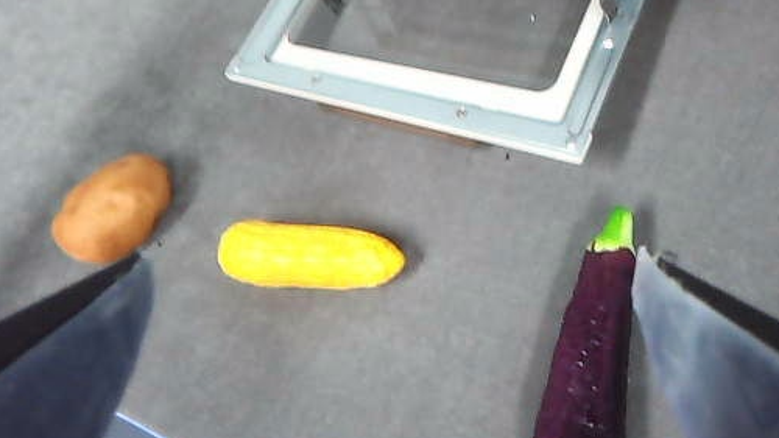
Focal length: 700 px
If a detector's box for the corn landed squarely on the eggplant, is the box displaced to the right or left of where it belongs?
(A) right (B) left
A
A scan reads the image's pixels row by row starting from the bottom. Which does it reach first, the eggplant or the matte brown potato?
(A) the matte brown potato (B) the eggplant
B
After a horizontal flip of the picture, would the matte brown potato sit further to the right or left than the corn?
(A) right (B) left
A
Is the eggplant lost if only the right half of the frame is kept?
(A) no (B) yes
A
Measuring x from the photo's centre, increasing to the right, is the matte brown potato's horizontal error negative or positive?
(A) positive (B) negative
B
